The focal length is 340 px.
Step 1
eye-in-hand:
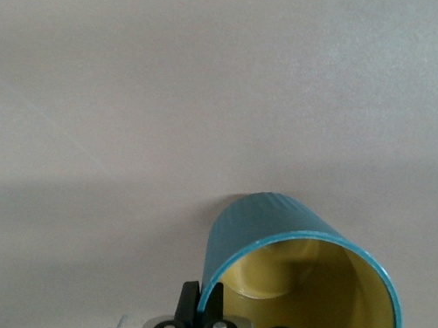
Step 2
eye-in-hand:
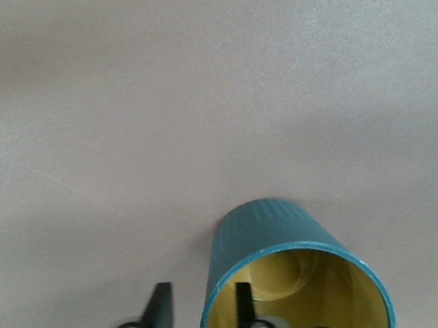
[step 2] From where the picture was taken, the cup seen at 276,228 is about 7 inches away.
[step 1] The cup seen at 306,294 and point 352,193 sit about 3 inches from each other.
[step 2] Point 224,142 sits 9 inches from the camera.
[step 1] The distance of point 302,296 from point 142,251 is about 5 inches.
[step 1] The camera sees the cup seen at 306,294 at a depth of 8 inches.
